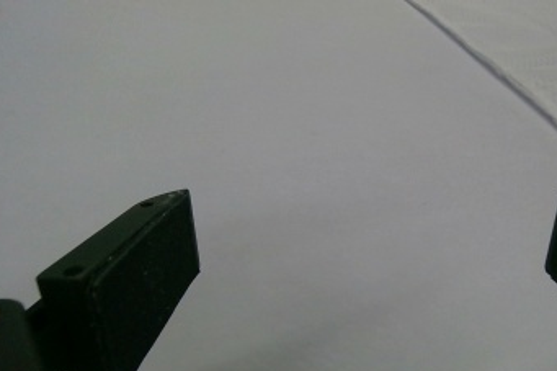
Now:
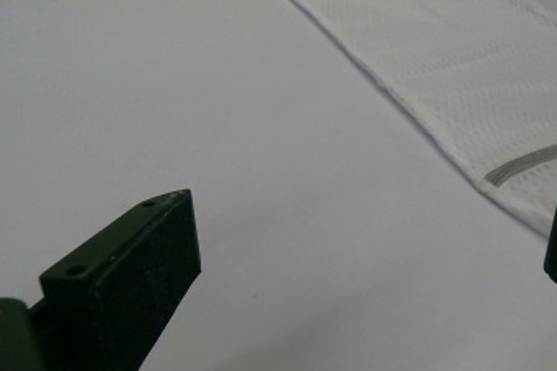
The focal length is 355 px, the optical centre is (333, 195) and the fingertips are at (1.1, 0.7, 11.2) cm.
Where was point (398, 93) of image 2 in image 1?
[517, 80]
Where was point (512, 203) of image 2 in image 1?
out of view
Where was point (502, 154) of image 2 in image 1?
out of view
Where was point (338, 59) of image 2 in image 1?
[460, 51]
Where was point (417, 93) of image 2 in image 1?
[535, 82]
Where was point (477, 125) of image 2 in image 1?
out of view
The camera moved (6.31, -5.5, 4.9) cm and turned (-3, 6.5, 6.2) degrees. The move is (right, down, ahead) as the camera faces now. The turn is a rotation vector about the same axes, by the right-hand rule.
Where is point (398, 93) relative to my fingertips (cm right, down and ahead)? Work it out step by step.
In image 1: (517, 80)
Lens distortion: small
With the camera's turn undone = (517, 80) rotated by (3, -6.5, -6.2) degrees = (458, 49)
Disparity in x = 458 − 398 = 60 px
Pixels from centre = 458 − 333 = 125 px
Depth = (focal length × move right − pixels from centre × move ahead) ÷ disparity = (355 × 6.31 − 125 × 4.9) ÷ 60 = (2240.05 − 612.5) ÷ 60 = 1627.55 ÷ 60 = 27.1 cm
Right of the camera = (x − centre x) × depth ÷ focal length = (398 − 333) × 27.1 ÷ 355 = 5.0 cm
Down from the camera = (y − centre y) × depth ÷ focal length = (93 − 195) × 27.1 ÷ 355 = -7.8 cm
Offset = (right, down, depth) − fingertips = (5.0, -7.8, 27.1) − (1.1, 0.7, 11.2) = (3.9, -8.5, 15.9) cm
Would closing now pinch that exact spot? no
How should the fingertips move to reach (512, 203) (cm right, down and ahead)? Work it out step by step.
In image 1: out of view, so can't triangulate
Depth by eye ≈ 20.8 cm
Right of the camera = (x − centre x) × depth ÷ focal length = (512 − 333) × 20.8 ÷ 355 = 10.5 cm
Down from the camera = (y − centre y) × depth ÷ focal length = (203 − 195) × 20.8 ÷ 355 = 0.5 cm
Offset = (right, down, depth) − fingertips = (10.5, 0.5, 20.8) − (1.1, 0.7, 11.2) = (9.4, -0.2, 9.6) cm
Would closing now pinch that exact spot? no
